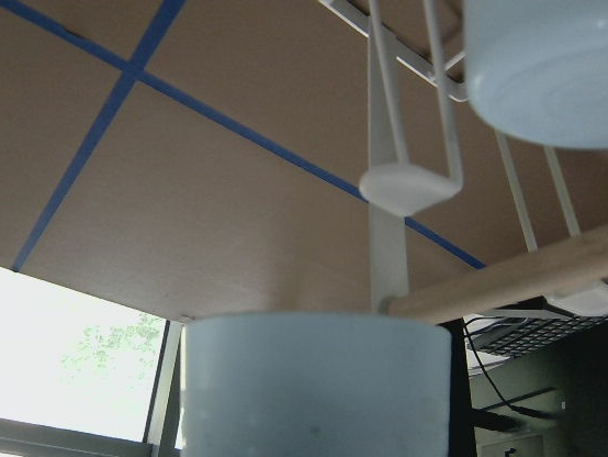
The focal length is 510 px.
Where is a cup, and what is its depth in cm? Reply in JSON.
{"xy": [315, 425], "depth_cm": 9.2}
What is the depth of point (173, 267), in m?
0.564
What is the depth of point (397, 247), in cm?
20.8
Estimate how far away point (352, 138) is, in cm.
35.3
